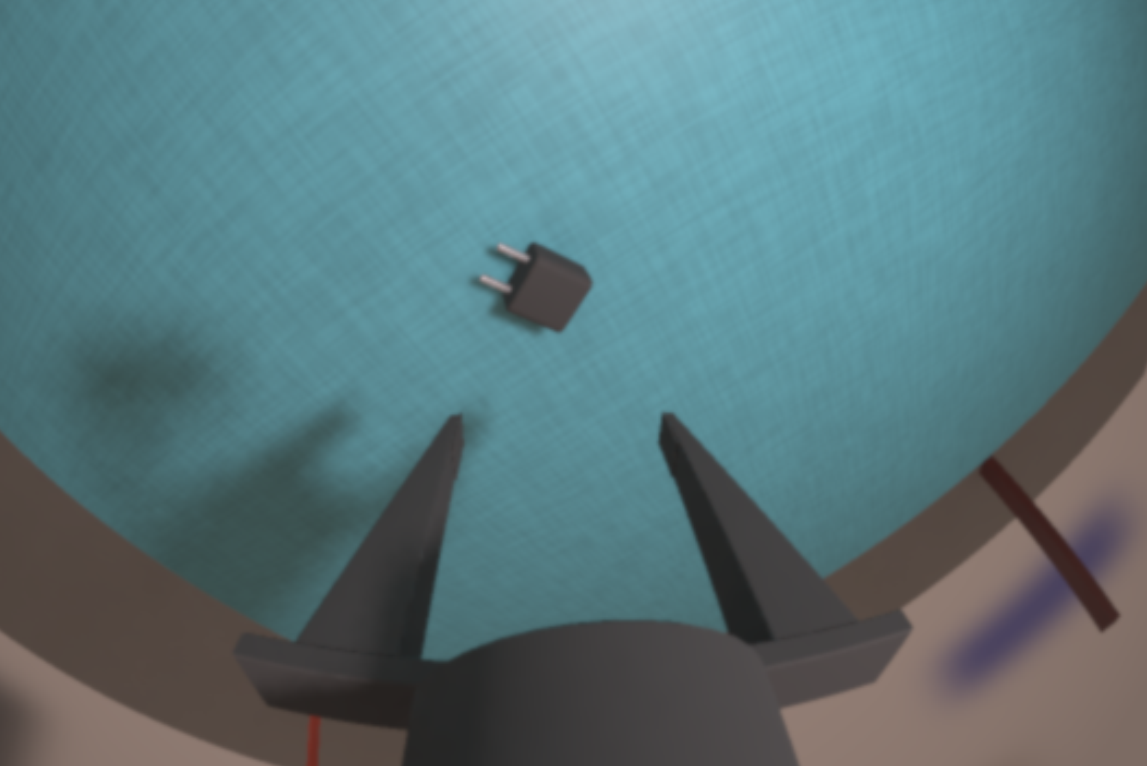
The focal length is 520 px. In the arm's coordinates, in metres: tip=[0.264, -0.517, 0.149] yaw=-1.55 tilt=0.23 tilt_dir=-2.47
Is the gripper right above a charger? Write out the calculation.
Charger: at (541, 286)
Where the gripper would land: (513, 261)
Gap right in the image ≈ 0.012 m
Gap up in the image ≈ -0.003 m
Image right, in the arm's axes = (cos(yaw), sin(yaw)) = (cos(-1.55), sin(-1.55)) = (0.021, -1.000)
Image up, in the arm's axes = (-sin(yaw), cos(yaw)) = (1.000, 0.021)
Move = gap right × image right + gap up × image up = 0.012 × (0.021, -1.000) + (-0.003) × (1.000, 0.021) = (-0.003, -0.012) m
Target = tip + move = (0.264, -0.517) + (-0.003, -0.012) = (0.261, -0.529) m
Distance to move = √((-0.003)² + (-0.012)²) = 0.012 m
Lined up (within 0.02 m)? 0.012 < 0.02, so yes
